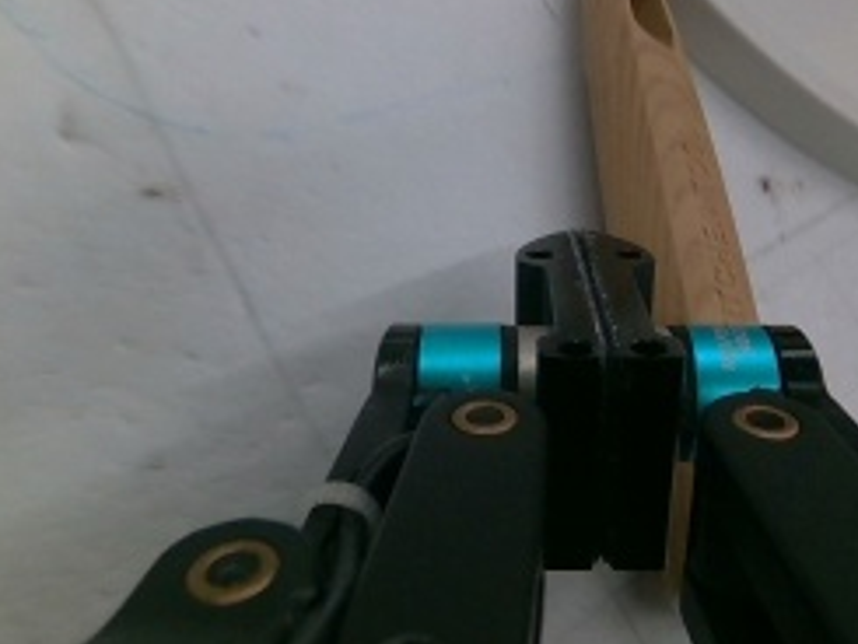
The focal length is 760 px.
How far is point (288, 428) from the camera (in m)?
0.098
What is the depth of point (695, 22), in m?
0.160
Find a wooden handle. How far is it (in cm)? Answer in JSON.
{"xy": [667, 204], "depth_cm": 11.0}
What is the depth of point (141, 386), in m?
0.093
